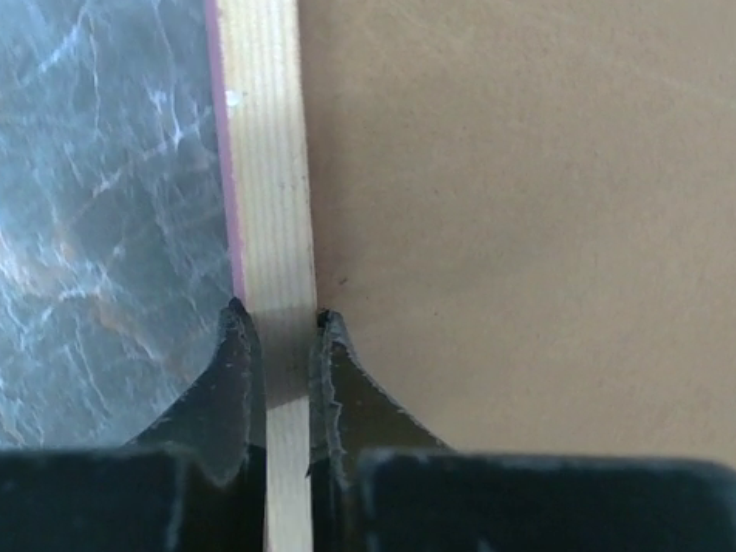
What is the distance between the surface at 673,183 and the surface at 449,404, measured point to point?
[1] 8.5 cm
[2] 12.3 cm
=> 1
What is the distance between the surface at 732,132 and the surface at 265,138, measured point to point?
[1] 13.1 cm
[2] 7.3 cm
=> 1
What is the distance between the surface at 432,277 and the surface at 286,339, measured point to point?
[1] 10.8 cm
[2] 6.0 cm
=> 2
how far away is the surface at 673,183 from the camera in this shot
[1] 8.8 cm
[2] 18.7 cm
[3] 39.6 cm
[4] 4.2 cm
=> 2
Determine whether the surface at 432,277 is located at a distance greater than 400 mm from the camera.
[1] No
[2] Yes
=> 1
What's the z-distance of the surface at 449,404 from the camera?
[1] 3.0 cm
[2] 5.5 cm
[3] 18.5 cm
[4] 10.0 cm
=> 3
